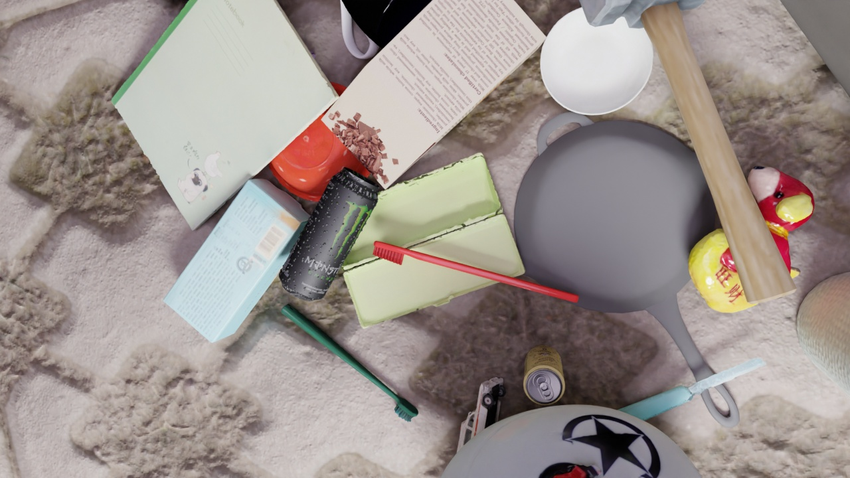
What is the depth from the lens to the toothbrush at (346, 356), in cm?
67.2
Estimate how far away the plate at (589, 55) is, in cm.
59.3
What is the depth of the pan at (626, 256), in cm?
60.2
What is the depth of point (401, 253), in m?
0.608
